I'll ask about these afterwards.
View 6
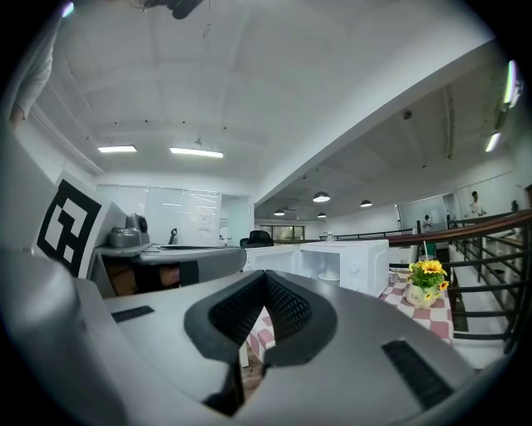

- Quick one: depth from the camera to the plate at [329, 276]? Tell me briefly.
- Roughly 0.62 m.
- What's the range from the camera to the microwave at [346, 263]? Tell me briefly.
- It's about 0.42 m away.
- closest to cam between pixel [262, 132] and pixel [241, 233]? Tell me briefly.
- The nearer one is pixel [262, 132].
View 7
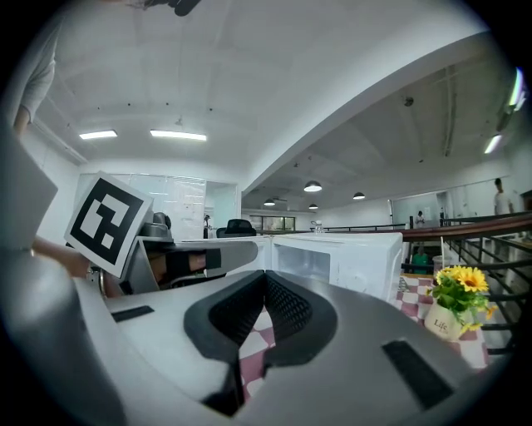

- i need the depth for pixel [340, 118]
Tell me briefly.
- Maybe 1.02 m.
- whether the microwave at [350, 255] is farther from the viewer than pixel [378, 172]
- No.
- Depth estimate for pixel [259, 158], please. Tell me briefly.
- It's 2.72 m away.
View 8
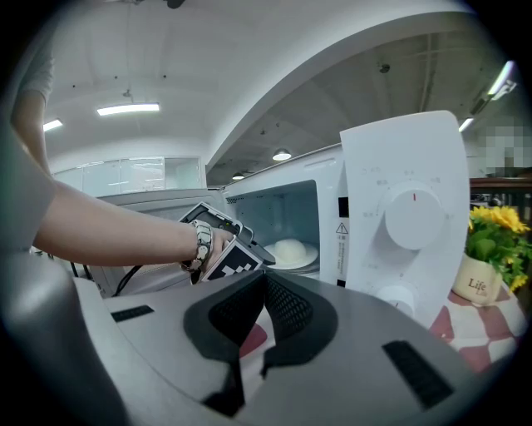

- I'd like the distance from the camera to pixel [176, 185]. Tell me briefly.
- Estimated at 2.82 m.
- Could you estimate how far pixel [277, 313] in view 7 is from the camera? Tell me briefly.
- I'd say 0.08 m.
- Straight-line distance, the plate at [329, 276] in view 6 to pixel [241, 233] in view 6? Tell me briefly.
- Roughly 3.39 m in a straight line.
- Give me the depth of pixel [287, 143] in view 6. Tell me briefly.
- Maybe 2.30 m.
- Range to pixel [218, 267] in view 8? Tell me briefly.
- 0.11 m.
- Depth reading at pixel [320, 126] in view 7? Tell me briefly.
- About 1.18 m.
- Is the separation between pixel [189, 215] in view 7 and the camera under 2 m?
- No.
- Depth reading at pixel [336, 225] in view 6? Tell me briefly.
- Estimated at 5.91 m.
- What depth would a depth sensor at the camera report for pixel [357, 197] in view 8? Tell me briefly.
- Estimated at 0.09 m.
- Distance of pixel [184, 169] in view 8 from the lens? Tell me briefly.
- The camera is 2.85 m from pixel [184, 169] in view 8.
